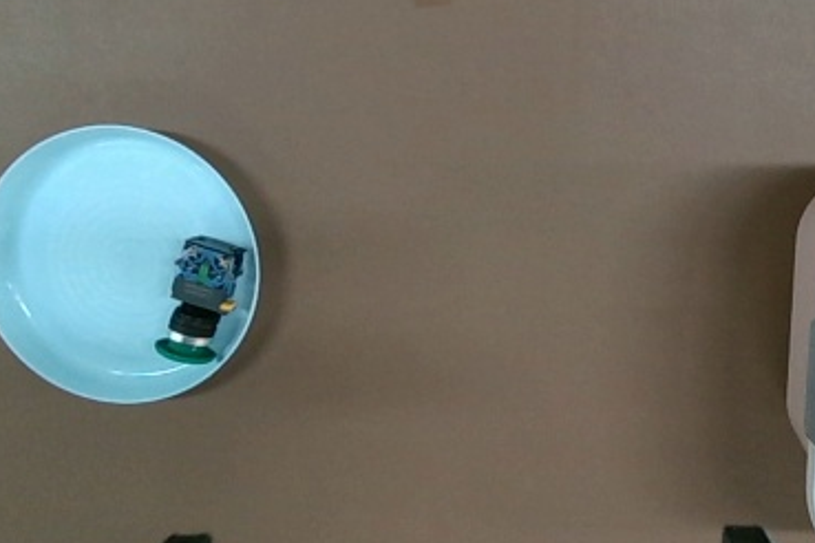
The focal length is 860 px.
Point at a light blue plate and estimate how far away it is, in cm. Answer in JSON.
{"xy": [87, 224], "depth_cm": 56.8}
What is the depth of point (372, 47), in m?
0.554
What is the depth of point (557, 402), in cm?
58.8
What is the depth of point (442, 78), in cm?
55.7
